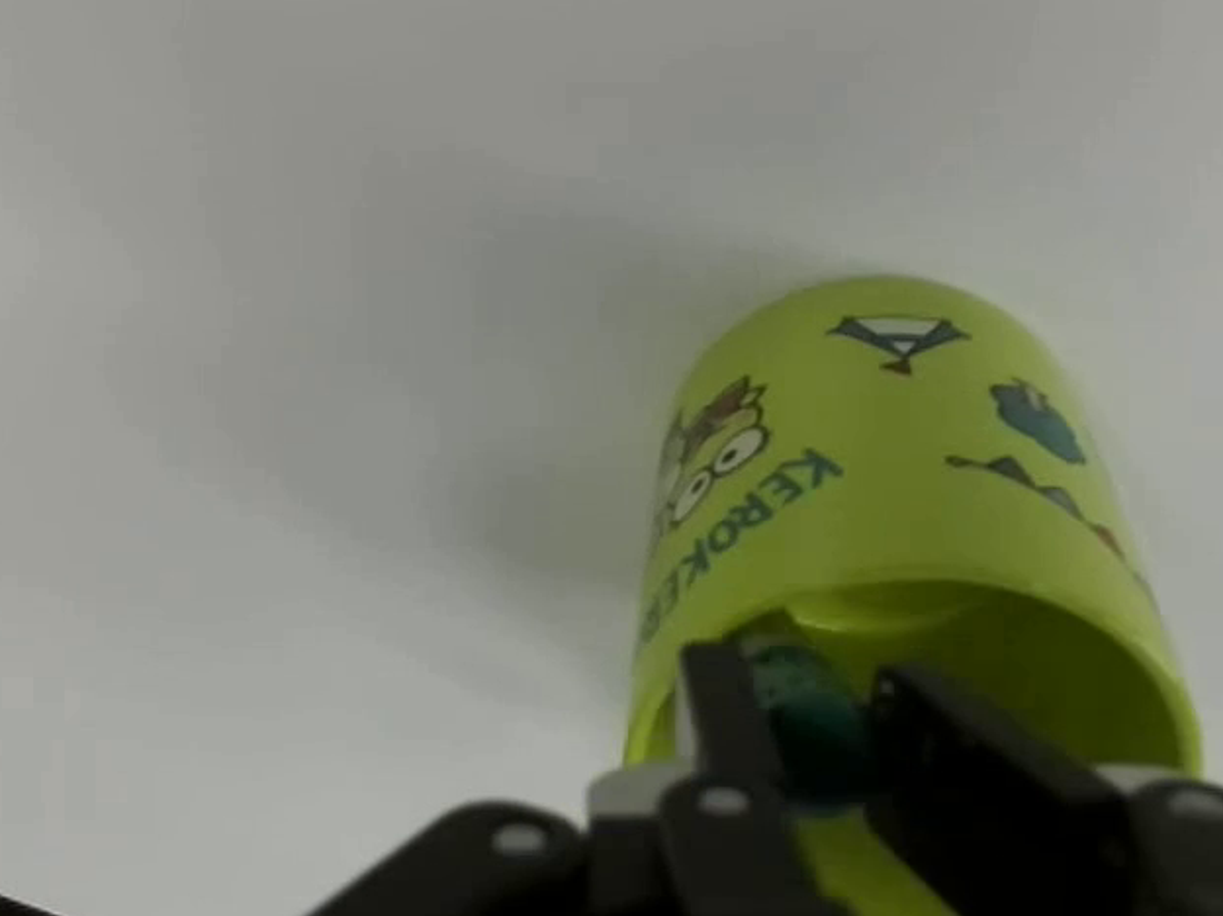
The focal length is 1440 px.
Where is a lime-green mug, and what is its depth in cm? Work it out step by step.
Location: (883, 496)
Edge pixels: (652, 517), (1124, 525)
Span in the image = √((1124 − 652)² + (525 − 517)²) = 472 px
Actual span ≈ 7.2 cm
Depth = focal length × actual span ÷ span in the image = 1440 × 7.2 ÷ 472 = 22.0 cm
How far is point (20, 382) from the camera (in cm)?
29.9
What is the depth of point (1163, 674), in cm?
18.3
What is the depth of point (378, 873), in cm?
11.6
